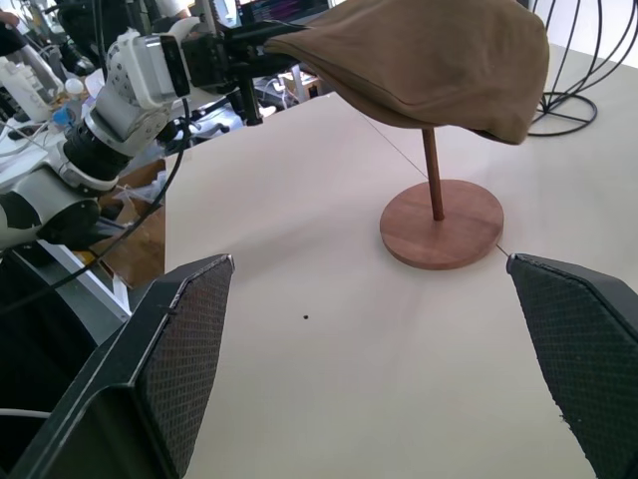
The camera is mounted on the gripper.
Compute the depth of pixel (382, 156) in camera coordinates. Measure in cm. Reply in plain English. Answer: From where the picture was taken, pixel (382, 156) is about 61.7 centimeters away.
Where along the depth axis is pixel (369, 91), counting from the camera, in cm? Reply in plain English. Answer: The distance between the lens and pixel (369, 91) is 28.8 centimeters.
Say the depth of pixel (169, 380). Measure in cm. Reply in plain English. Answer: The distance between the lens and pixel (169, 380) is 6.5 centimeters.
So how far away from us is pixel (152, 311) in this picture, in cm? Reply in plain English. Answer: The distance between the lens and pixel (152, 311) is 6.8 centimeters.
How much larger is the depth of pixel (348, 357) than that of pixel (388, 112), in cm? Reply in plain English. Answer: Taking pixel (388, 112) as the reference, pixel (348, 357) is farther away by 8.3 centimeters.
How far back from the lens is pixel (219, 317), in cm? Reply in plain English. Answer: Pixel (219, 317) is at a depth of 9.1 centimeters.
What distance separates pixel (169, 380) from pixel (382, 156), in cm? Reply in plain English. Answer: The distance of pixel (169, 380) from pixel (382, 156) is about 58.8 centimeters.
